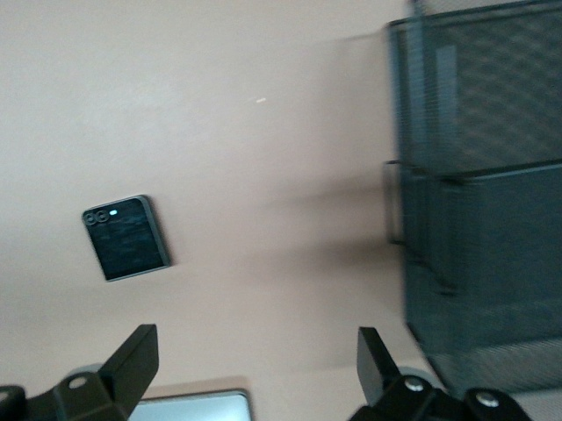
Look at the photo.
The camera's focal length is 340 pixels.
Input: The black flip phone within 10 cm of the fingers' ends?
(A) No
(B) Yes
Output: A
